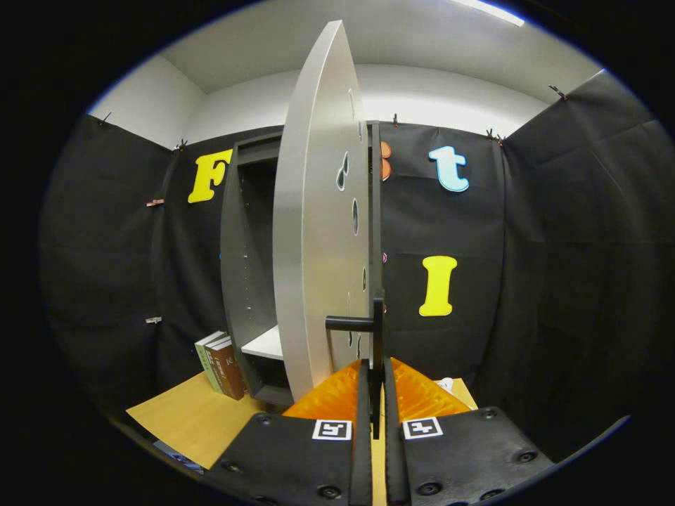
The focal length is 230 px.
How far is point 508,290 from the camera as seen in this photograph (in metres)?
0.79

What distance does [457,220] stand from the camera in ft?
2.78

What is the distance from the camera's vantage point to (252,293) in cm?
55.8

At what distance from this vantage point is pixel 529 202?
2.263ft

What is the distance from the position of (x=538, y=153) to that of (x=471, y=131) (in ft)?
1.31

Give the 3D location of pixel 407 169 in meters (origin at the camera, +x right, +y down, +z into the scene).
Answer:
(0.277, -0.400, 0.866)

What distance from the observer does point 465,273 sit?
845 millimetres

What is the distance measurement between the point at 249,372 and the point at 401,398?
1.877 feet

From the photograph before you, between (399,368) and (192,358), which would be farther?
(192,358)

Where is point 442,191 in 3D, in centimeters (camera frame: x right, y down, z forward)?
(42.5, -30.0, 85.3)

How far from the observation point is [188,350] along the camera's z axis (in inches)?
33.79

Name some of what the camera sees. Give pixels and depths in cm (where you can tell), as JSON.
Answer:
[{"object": "white shelf", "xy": [266, 345]}, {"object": "black bar handle", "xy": [368, 325]}, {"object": "dark cabinet", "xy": [245, 268], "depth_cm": 53.5}, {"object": "wooden table", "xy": [188, 417]}]

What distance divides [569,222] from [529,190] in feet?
0.91

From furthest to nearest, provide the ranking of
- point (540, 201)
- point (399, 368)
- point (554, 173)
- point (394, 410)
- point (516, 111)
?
point (516, 111)
point (540, 201)
point (554, 173)
point (399, 368)
point (394, 410)

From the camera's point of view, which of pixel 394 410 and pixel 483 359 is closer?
pixel 394 410

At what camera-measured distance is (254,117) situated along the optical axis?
930 millimetres

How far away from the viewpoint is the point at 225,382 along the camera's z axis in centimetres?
57.7

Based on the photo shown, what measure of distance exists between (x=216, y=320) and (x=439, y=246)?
3.348ft
